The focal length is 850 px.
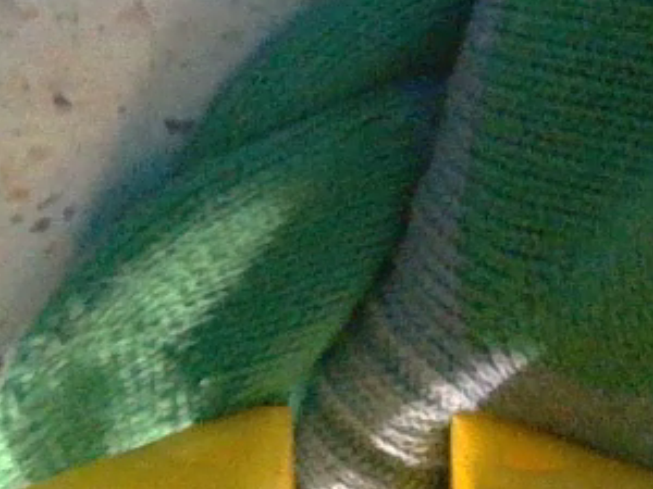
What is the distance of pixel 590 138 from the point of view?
7.2 cm

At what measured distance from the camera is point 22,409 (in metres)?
0.08

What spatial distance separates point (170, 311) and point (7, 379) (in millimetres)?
17

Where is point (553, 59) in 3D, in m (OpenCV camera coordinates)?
(0.020, -0.016, 0.073)

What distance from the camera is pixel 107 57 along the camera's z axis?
7.2 cm

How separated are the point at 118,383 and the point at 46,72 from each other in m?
0.03

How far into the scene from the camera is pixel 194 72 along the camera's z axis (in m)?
0.08

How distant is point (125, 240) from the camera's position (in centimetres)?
7.8

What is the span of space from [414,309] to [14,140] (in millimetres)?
39

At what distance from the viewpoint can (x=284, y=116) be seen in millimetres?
80

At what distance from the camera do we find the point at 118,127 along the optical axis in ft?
0.25

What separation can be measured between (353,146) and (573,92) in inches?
0.81

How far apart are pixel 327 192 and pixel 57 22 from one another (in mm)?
28

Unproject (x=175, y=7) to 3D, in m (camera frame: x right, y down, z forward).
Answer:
(-0.013, -0.021, 0.073)

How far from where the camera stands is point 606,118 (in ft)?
0.23

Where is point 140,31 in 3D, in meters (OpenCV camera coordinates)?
(-0.016, -0.018, 0.072)

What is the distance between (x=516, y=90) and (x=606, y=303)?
2.0 centimetres

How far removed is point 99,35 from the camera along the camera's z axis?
0.07 metres
